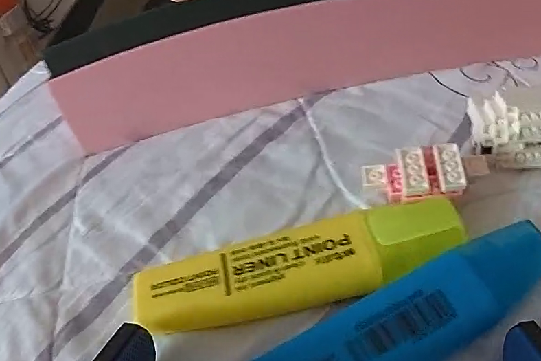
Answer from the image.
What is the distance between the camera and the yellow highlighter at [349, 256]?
~0.118 m

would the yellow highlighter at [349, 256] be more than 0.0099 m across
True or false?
True

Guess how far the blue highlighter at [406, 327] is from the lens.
~0.101 m

